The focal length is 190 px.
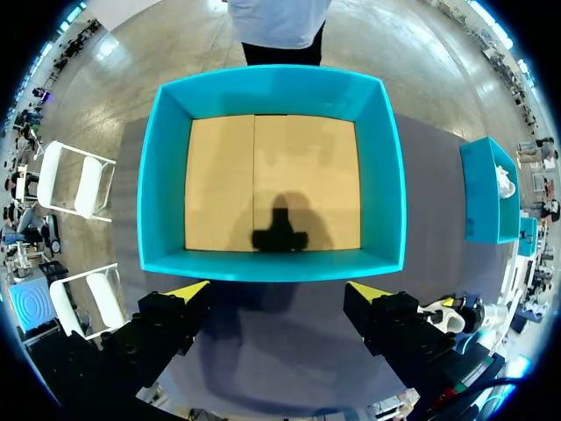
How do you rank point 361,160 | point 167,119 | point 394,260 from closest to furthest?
point 394,260
point 167,119
point 361,160

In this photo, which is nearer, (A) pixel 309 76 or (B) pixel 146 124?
(A) pixel 309 76

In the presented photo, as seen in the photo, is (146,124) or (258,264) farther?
(146,124)

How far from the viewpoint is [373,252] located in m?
0.286

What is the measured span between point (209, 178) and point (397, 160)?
1.077ft

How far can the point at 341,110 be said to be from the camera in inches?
12.29

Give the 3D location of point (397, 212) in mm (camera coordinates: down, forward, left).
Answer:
(-3, 219, -163)

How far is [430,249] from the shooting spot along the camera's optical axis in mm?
349

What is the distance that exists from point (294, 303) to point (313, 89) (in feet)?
1.327

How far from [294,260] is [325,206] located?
0.405 ft

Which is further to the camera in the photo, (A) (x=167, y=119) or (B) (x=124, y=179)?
(B) (x=124, y=179)

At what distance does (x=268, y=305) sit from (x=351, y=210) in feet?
0.834

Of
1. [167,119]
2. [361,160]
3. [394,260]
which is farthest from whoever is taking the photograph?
[361,160]

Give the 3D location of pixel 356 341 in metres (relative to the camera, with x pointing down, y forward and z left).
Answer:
(0.310, 0.347, -0.189)

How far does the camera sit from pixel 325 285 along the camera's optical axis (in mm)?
347

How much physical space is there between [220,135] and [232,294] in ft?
1.067

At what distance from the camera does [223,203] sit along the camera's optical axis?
1.123ft

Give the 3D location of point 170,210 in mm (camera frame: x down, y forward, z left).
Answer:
(-9, 290, 193)

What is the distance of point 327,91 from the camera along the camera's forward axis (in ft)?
0.852

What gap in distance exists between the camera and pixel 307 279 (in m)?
0.209

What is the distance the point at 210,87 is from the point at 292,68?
0.138 meters

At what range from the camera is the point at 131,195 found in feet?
1.138

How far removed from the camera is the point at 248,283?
1.137ft
